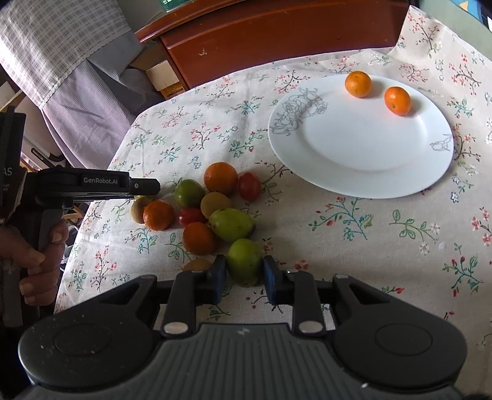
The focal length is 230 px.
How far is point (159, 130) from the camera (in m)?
0.364
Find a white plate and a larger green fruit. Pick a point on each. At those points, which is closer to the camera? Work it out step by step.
White plate: at (342, 142), depth ≈ 20.6 cm
Larger green fruit: at (231, 224), depth ≈ 17.5 cm
Depths: 17.5 < 20.6
Closer: larger green fruit
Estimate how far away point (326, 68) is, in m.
0.297
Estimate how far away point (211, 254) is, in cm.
19.0
